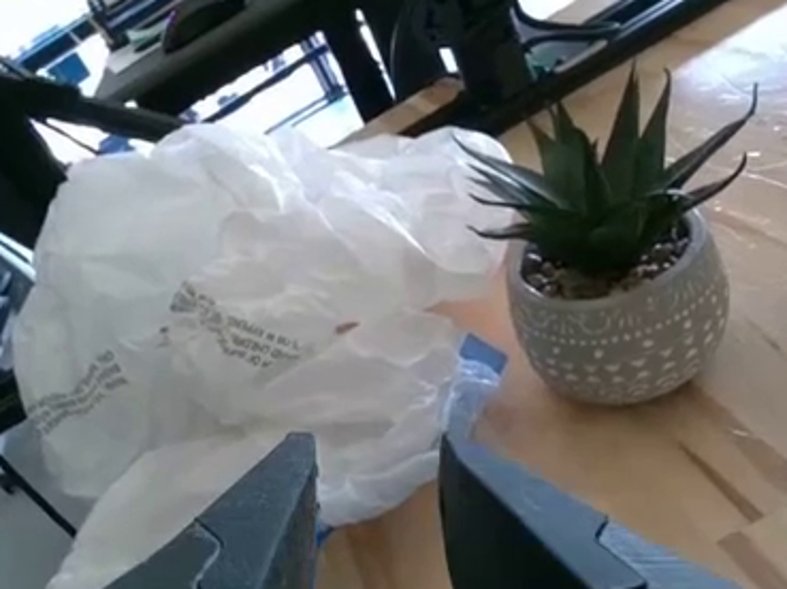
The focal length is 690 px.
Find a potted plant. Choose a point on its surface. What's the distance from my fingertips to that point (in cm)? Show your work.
Where the fingertips would meet: at (389, 467), depth: about 10.9 cm
Potted plant: at (615, 265), depth: about 28.5 cm
Forward = object depth - fingertip depth = 28.5 - 10.9 = 17.6 cm
Right of the fingertips: about 11.1 cm
Down from the fingertips: about -5.3 cm
Distance = sqrt(forward^2 + right^2 + down^2) = sqrt(17.6^2 + 11.1^2 + (-5.3)^2) = 21.5 cm
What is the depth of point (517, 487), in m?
0.084
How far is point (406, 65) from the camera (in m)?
0.753
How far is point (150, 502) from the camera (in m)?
0.353
